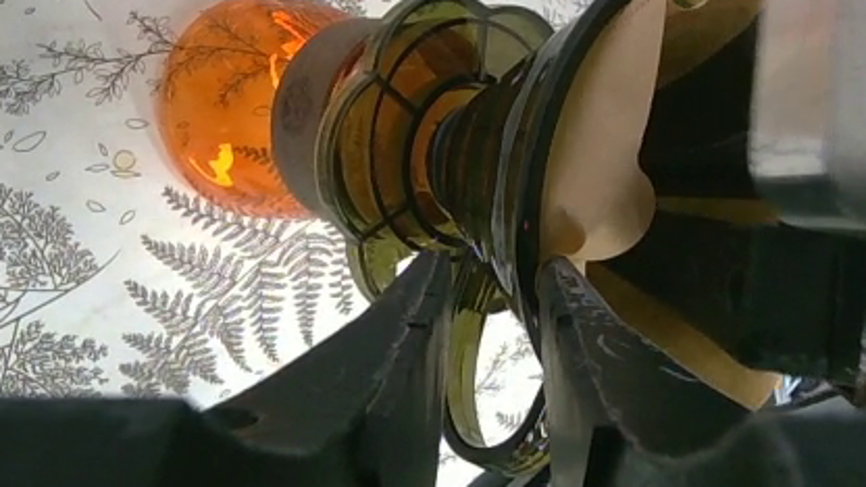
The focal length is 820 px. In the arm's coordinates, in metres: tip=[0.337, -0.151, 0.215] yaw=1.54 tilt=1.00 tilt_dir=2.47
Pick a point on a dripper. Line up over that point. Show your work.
Dripper: at (415, 125)
Going straight down, the gripper lands at: (117, 159)
Gap right in the picture ~ 0.023 m
Gap up in the picture ~ 0.021 m
Picture right, in the arm's axes = (cos(yaw), sin(yaw)) = (cos(1.54), sin(1.54)) = (0.031, 1.000)
Picture up, in the arm's axes = (-sin(yaw), cos(yaw)) = (-1.000, 0.031)
Move = gap right * picture right + gap up * picture up = 0.023 * (0.031, 1.000) + 0.021 * (-1.000, 0.031) = (-0.020, 0.024) m
New position = tip + move = (0.337, -0.151) + (-0.020, 0.024) = (0.317, -0.127) m
Length of the move = sqrt((-0.020)**2 + 0.024**2) = 0.031 m
Lined up before the move (within 0.02 m)? 0.031 >= 0.02, so no
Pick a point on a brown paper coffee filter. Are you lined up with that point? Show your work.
Brown paper coffee filter: at (604, 157)
Going straight down, the gripper lands at: (117, 159)
Gap right in the picture ~ 0.013 m
Gap up in the picture ~ 0.020 m
Picture right, in the arm's axes = (cos(yaw), sin(yaw)) = (cos(1.54), sin(1.54)) = (0.031, 1.000)
Picture up, in the arm's axes = (-sin(yaw), cos(yaw)) = (-1.000, 0.031)
Move = gap right * picture right + gap up * picture up = 0.013 * (0.031, 1.000) + 0.020 * (-1.000, 0.031) = (-0.020, 0.014) m
New position = tip + move = (0.337, -0.151) + (-0.020, 0.014) = (0.317, -0.137) m
Length of the move = sqrt((-0.020)**2 + 0.014**2) = 0.024 m
Lined up (within 0.02 m)? 0.024 >= 0.02, so no
